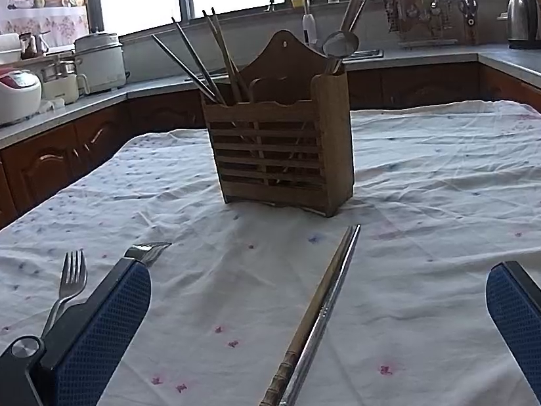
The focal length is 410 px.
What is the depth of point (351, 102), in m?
1.489
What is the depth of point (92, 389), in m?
0.065
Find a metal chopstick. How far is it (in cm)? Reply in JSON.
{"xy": [301, 367], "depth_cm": 20.6}
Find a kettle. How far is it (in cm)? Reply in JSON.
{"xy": [524, 12], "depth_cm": 131.6}
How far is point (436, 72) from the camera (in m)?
1.403
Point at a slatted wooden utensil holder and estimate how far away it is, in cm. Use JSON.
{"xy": [280, 148], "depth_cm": 41.0}
